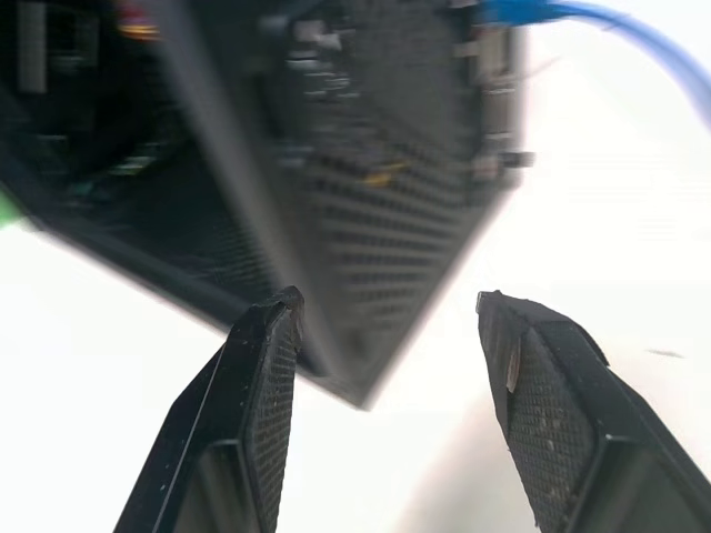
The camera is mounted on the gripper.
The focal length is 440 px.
[request] Tell me the distance from the viewpoint to the surface at (198,414). Report lengths in cm.
[reply] about 6.4 cm
[request] Judging from the image, how far is the surface at (429,194) from the surface at (530,443)? Report lengths in cm.
[reply] about 14.6 cm
[request] Guess how far the surface at (501,117) is from the lens. Report lengths in cm.
[reply] about 23.9 cm
[request] Roughly how far is the surface at (313,283) from the surface at (412,292) in the actual scene? Report lengths in cm.
[reply] about 7.7 cm
[request] For the log: distance between the surface at (501,117) and the surface at (198,414)? Report lengths in cm.
[reply] about 22.9 cm
[request] Of the surface at (313,283) and the surface at (530,443), which sits deeper in the scene?
[reply] the surface at (313,283)
[request] What depth would a depth sensor at the camera report for the surface at (522,338)? Report lengths in cm.
[reply] about 7.7 cm
